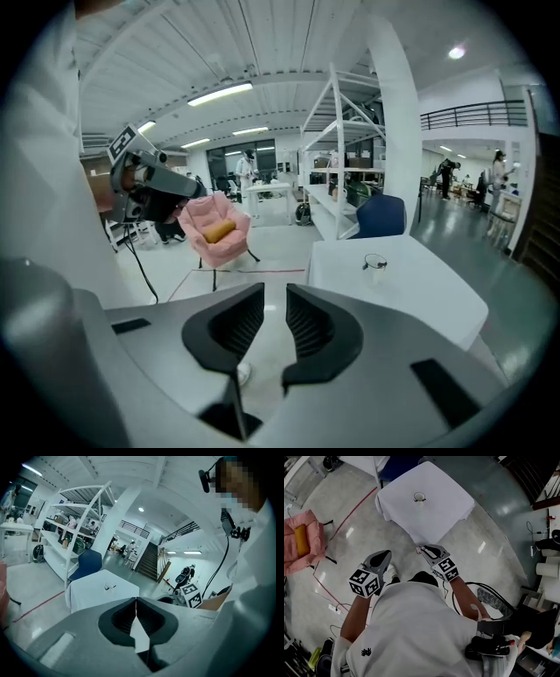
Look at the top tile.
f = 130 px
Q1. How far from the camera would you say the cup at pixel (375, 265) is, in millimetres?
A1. That's 363mm.

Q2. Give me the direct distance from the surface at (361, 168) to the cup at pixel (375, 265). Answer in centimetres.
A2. They're about 107.3cm apart.

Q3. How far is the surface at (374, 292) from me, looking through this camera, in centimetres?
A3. Its depth is about 37.3cm.

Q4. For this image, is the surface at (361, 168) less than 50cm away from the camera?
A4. Nope

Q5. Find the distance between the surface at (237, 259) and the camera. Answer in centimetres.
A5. I'd say 180.2cm.

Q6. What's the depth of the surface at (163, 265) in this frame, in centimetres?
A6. Depth: 165.2cm.

